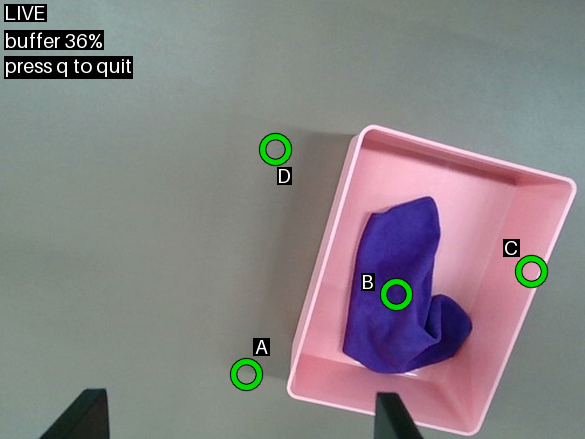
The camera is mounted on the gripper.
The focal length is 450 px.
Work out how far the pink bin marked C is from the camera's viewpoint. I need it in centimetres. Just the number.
51.7
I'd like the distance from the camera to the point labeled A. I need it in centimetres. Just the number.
62.1
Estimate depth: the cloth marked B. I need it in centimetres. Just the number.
57.8
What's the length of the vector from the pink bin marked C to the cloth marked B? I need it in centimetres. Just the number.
15.6
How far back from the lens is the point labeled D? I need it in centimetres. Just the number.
56.5
